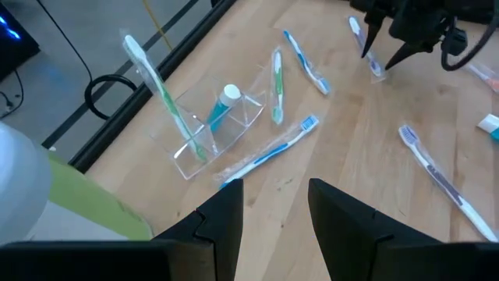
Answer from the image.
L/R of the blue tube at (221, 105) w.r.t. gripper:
Left
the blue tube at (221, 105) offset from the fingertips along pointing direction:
23.9cm
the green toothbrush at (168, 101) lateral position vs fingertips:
Left: 11.9cm
